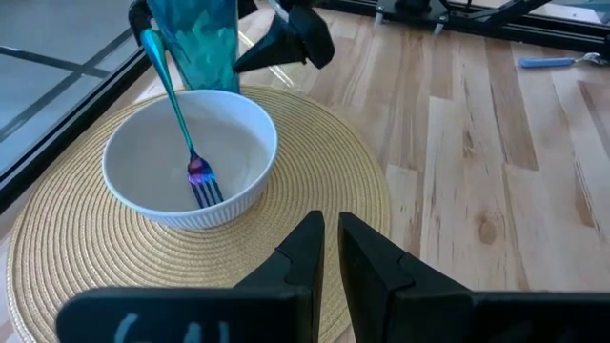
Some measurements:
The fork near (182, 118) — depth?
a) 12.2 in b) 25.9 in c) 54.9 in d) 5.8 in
a
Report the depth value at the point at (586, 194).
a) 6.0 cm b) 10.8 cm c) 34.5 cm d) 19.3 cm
c
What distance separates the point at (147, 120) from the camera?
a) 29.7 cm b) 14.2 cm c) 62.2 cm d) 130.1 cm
a
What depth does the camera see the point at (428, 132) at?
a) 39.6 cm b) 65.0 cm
a
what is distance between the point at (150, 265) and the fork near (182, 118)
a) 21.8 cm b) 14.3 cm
b
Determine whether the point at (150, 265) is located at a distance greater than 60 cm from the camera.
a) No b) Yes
a
